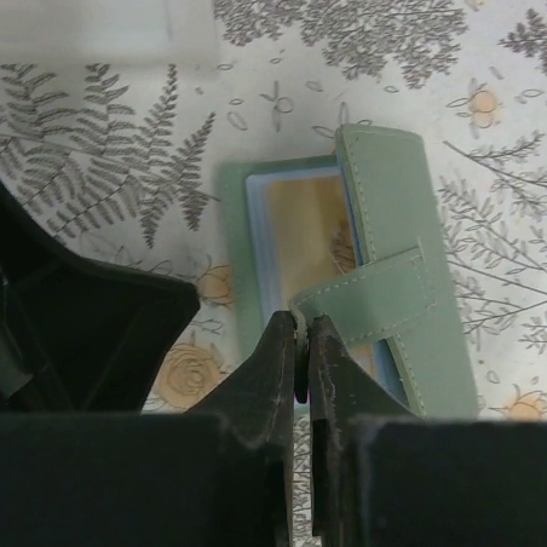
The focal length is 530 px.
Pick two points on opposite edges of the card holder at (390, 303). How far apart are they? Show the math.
Actual size ≈ 8.6 cm
Edge pixels: (235, 307), (445, 263)
Size in the image = √((445 - 235)² + (307 - 263)²) = 215 px
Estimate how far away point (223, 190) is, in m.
0.217
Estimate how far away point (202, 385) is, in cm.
21.3
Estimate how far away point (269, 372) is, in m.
0.099
